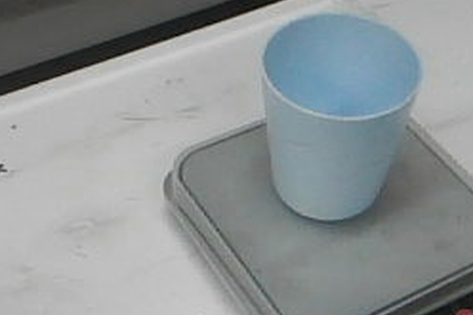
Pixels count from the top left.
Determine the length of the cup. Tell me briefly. 0.100 metres or so.
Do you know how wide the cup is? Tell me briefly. Somewhere near 0.065 metres.
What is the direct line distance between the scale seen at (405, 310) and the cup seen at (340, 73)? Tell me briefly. About 0.122 metres.
